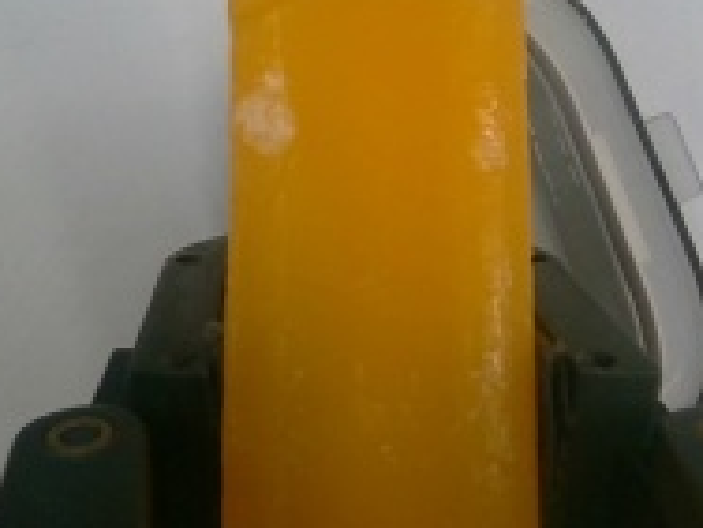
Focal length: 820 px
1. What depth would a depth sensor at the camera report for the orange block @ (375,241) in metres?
0.076 metres.
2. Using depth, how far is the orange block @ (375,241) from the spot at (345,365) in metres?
0.012 metres.
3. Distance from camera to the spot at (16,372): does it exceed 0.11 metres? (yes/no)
Yes.
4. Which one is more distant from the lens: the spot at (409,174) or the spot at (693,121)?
The spot at (693,121).
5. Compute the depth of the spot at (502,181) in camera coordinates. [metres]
0.078 metres.
